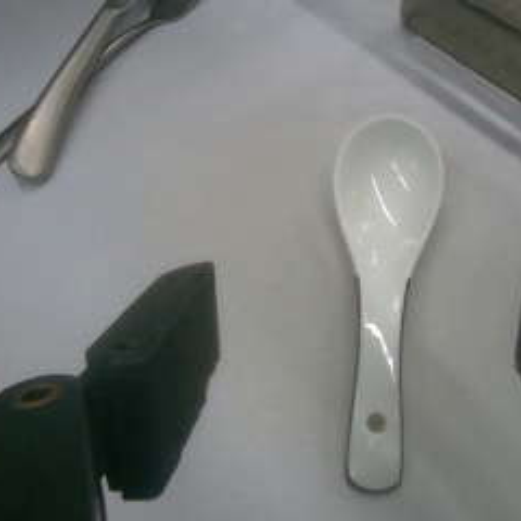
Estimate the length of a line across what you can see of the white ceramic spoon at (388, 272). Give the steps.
Actual size ≈ 13.4 cm
Edge pixels: (388, 116), (388, 489)
Size in the image = 489 - 116 = 373 px
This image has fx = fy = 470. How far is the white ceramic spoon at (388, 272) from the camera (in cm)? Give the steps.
Depth = focal length * actual size / size in the image = 470 * 13.4 / 373 = 16.9 cm
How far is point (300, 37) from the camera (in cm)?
24.9
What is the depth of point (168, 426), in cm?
7.2
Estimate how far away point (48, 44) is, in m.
0.265
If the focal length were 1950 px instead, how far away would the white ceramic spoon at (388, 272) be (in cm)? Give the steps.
Depth = focal length * actual size / size in the image = 1950 * 13.4 / 373 = 70.1 cm
